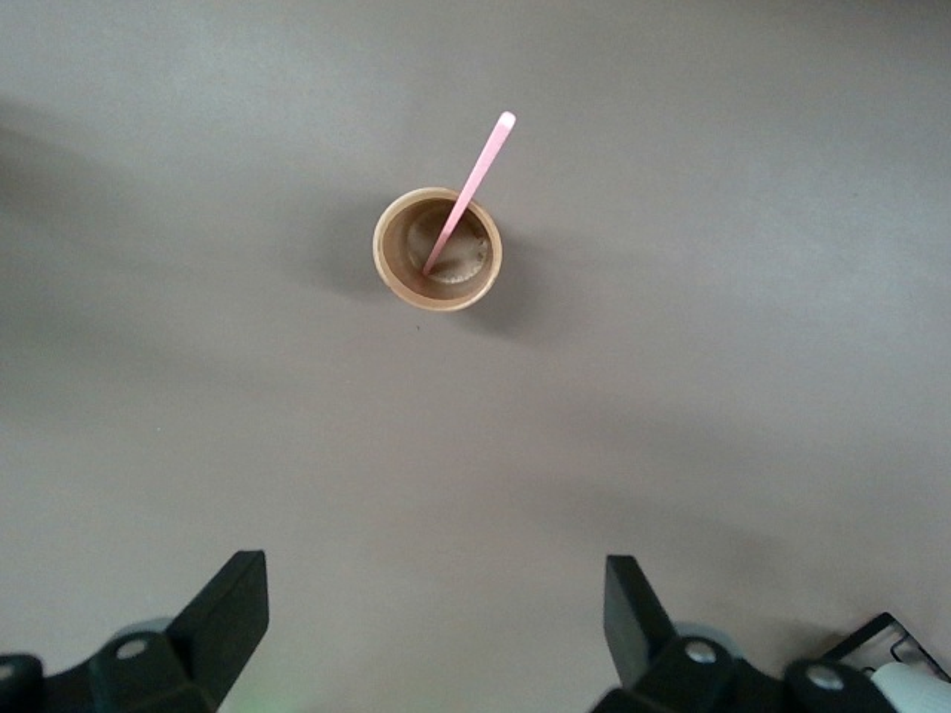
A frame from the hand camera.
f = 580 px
In this wrist-cam shot, is the cup on the left or the right side of the fingers?
[A] left
[B] right
=> A
How much higher or lower than the tool line is the cup, as seen by the wrist camera?
[A] up: 114 mm
[B] down: 114 mm
=> A
how far in front of the tool tip is the cup, along the approach
[A] 152 mm
[B] 334 mm
[C] 69 mm
[D] 734 mm
=> B
